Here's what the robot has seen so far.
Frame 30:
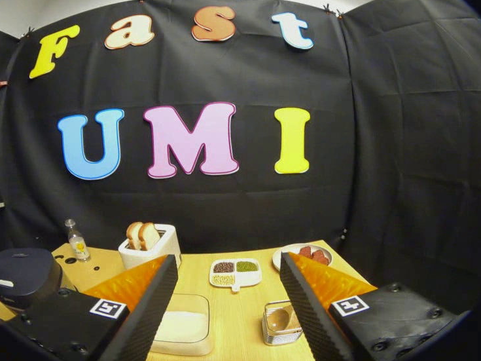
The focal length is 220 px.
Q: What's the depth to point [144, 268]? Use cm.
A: 11.8 centimeters
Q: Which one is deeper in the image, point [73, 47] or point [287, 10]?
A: point [287, 10]
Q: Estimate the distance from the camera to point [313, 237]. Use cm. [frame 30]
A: 93.3 centimeters
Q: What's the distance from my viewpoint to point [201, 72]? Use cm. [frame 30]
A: 70.9 centimeters
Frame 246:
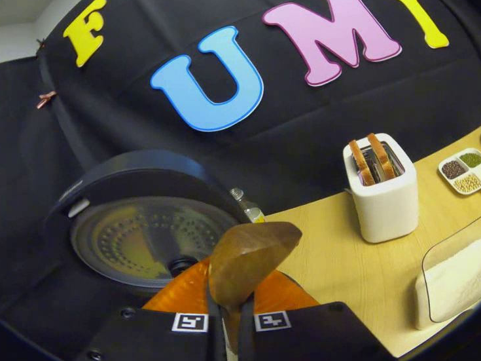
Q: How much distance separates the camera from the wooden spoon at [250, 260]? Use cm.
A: 7.7 centimeters
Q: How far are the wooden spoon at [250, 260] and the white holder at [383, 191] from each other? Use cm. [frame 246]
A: 30.8 centimeters
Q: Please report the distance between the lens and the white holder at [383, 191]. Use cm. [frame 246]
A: 28.3 centimeters
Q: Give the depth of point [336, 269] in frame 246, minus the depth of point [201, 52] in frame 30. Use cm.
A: -33.6 centimeters
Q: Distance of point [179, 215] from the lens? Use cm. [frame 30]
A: 78.1 centimeters
